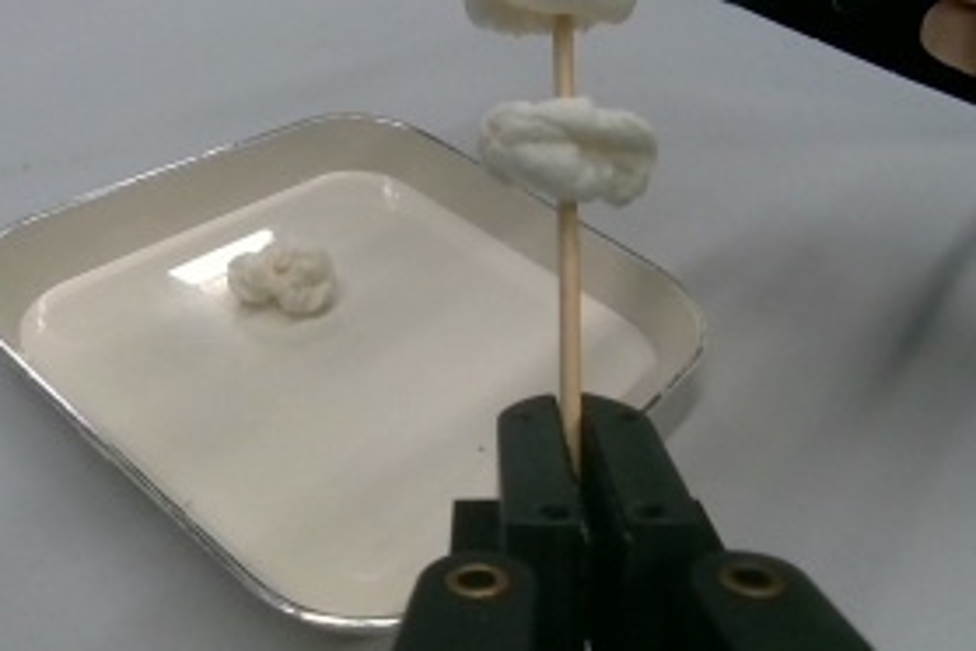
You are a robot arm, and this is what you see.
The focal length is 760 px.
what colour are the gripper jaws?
Black or very dark grey

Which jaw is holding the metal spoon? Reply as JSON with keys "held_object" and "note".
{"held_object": "thin wooden stick", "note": "It's not a metal spoon; the stick is held between both jaws."}

How much length does the item at pixel [288, 281] have in metres? Number only.
0.028

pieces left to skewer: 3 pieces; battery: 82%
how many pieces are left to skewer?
There are 3 pieces left to skewer.

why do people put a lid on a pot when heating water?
A lid traps heat and steam, so the water comes to a boil faster.

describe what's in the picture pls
A gripper holds a thin wooden stick with white, lumpy pieces skewered on it, beside a shallow off-white tray that has another white lump in it.

In this picture, how far from the camera is the item at pixel [288, 281] in metres? Number only.
0.204

